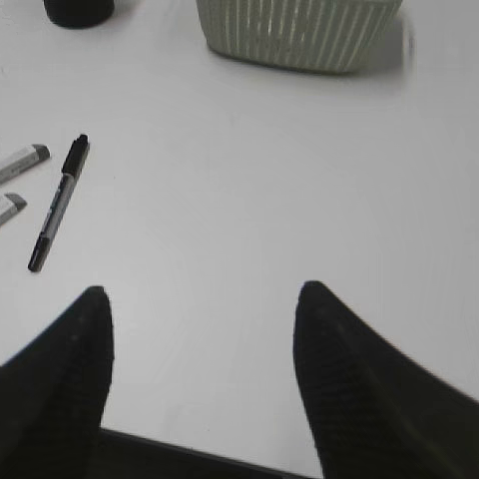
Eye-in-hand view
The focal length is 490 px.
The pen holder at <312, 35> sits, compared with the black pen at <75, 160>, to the right in the photo.
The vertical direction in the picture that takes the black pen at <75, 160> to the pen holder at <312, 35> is up.
